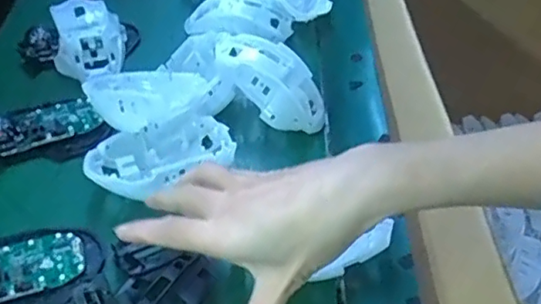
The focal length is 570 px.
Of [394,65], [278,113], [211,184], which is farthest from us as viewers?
[394,65]

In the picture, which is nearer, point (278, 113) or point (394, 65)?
point (278, 113)

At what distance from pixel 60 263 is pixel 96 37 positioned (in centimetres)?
23.4

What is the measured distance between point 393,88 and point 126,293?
0.999ft

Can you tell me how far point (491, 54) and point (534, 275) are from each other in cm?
31.8

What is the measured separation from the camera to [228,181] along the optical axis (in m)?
0.347

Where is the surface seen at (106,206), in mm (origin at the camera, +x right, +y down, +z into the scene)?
(-127, 42, 438)

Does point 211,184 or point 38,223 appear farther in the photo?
point 38,223

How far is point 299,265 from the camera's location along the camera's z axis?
303mm

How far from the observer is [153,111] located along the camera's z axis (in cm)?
42.9

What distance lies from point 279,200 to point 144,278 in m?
0.131

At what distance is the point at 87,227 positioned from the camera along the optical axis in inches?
16.83

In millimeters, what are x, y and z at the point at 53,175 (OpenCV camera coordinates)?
(-176, 19, 461)

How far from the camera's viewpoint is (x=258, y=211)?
0.996 ft

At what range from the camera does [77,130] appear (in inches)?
19.19

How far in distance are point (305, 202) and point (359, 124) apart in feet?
0.707

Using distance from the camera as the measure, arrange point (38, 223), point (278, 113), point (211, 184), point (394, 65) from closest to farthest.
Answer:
point (211, 184)
point (38, 223)
point (278, 113)
point (394, 65)

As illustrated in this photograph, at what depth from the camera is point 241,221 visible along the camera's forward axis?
0.306 meters

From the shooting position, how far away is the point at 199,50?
1.712ft

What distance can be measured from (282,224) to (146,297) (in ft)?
0.406

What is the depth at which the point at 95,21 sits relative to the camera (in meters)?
0.543

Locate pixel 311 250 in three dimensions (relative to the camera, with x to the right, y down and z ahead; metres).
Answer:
(0.021, 0.052, 0.296)

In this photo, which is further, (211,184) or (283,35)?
(283,35)
